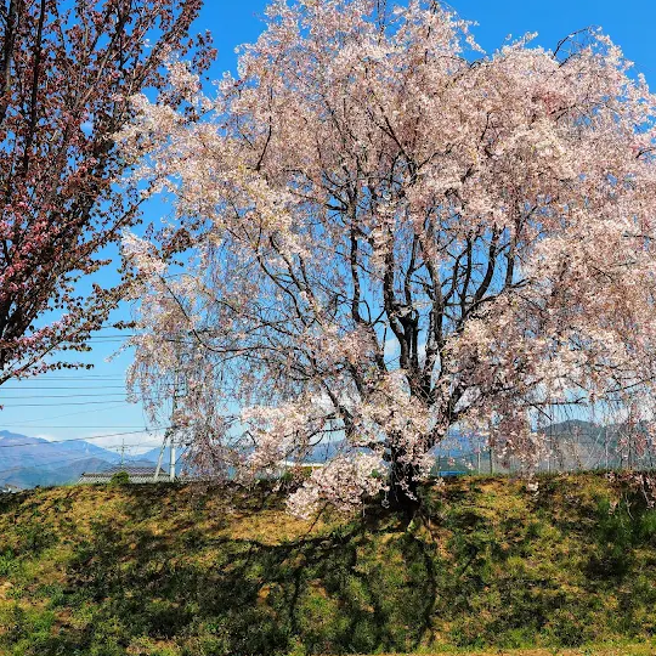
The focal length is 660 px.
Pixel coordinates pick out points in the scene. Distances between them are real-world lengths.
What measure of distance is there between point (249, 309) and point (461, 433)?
4.88m

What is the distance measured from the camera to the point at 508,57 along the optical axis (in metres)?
14.0

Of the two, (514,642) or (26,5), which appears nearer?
(514,642)

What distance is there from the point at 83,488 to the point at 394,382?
36.0ft

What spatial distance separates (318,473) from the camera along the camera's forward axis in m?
12.1

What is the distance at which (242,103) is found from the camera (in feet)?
46.0

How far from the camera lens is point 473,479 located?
17145 millimetres

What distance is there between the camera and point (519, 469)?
1380 centimetres

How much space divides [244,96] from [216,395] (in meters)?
6.28

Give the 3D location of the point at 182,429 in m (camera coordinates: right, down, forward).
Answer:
(-3.03, 2.12, 13.88)

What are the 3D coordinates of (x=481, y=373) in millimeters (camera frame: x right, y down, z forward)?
(2915, 863, 12526)

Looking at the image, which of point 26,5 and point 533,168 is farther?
point 26,5

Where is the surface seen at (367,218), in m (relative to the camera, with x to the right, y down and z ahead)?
(0.81, -2.27, 13.62)

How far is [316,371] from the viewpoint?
1274 cm

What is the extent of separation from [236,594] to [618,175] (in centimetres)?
1184

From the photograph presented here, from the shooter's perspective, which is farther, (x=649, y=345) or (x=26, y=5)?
(x=26, y=5)

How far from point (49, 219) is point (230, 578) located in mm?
8660

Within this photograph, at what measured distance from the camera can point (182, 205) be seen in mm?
13163

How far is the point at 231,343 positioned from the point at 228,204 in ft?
9.32

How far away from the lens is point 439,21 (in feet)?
45.3

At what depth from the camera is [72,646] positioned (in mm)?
12638
